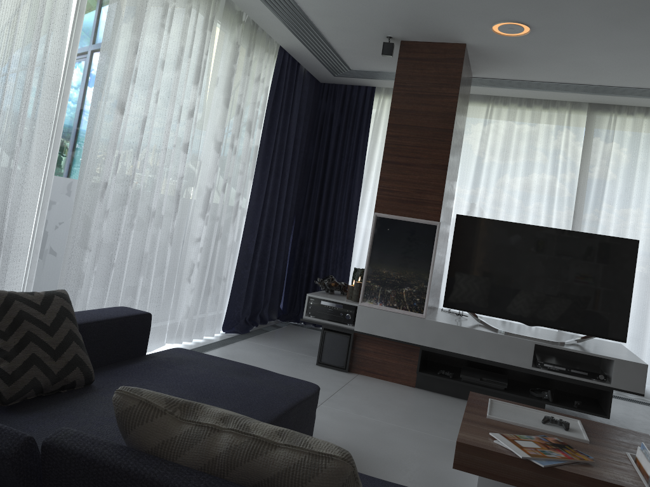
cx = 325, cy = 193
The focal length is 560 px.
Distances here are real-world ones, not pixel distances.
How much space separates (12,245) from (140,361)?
2.84ft

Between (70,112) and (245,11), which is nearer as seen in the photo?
(70,112)

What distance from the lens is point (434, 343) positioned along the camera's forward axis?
3964 mm

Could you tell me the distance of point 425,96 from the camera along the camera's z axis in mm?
4225

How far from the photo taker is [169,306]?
3.93 meters

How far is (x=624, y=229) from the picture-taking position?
501 centimetres

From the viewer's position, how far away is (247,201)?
485 centimetres

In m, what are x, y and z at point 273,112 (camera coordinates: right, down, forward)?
(-0.47, -0.74, 5.09)

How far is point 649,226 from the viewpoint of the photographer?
4.99 m

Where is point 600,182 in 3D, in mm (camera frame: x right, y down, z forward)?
(2505, -102, 5092)

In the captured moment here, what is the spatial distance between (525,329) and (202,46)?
125 inches

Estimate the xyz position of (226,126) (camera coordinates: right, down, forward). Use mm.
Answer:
(-775, -527, 4401)

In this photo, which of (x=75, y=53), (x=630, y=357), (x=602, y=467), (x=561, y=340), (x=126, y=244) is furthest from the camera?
(x=561, y=340)

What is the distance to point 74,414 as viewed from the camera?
5.79ft

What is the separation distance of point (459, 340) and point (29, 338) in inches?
113

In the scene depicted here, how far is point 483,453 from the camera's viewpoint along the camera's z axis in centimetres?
203

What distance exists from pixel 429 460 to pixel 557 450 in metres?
0.80

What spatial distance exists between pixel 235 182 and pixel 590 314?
2822mm

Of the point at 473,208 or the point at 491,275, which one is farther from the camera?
the point at 473,208

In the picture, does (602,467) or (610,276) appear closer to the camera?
(602,467)

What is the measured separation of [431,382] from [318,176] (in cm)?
260

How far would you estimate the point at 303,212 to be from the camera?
19.4 ft

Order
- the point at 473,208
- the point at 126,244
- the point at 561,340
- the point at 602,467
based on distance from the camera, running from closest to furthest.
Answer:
the point at 602,467 < the point at 126,244 < the point at 561,340 < the point at 473,208
